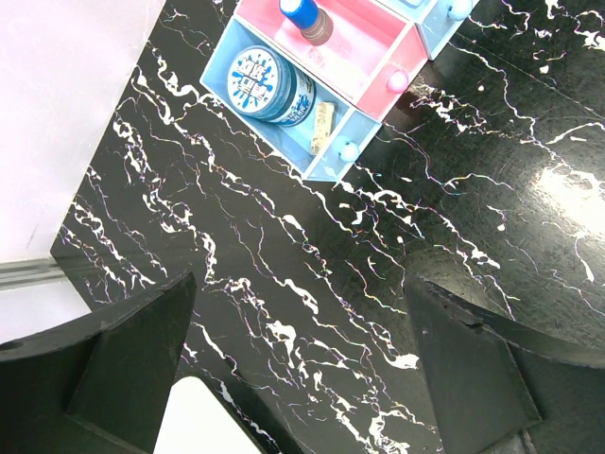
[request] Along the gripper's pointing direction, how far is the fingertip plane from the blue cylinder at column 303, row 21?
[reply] Roughly 29.5 centimeters.
